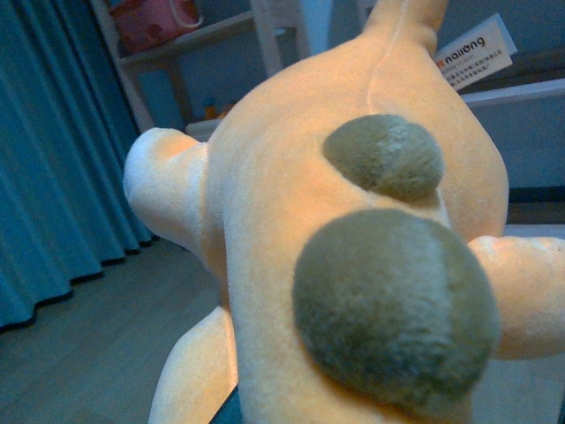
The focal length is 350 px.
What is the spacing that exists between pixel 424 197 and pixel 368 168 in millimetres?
12

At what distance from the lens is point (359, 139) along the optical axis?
0.066 meters

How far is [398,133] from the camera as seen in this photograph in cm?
6.3

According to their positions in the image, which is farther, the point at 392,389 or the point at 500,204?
the point at 500,204

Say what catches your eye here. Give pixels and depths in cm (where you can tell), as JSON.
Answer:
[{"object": "white printed tag", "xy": [473, 51]}, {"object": "plush toy", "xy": [290, 221], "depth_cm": 6.5}]

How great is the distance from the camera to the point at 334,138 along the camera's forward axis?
0.230 feet

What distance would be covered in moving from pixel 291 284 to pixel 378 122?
34mm

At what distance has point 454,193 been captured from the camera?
0.104 meters

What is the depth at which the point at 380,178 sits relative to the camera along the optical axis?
0.062 metres

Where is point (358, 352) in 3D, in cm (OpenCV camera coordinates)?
(1.1, 2.0, 5.0)

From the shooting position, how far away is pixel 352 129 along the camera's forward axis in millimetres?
68

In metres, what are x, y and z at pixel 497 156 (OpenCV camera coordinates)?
(0.074, -0.021, 0.121)

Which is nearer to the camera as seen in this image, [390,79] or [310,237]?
[310,237]

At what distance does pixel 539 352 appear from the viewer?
9.0 cm

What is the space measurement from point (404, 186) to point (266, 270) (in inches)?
1.13

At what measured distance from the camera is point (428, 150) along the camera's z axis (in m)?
0.061

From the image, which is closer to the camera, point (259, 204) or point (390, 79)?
point (259, 204)

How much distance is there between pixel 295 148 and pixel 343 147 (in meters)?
0.011
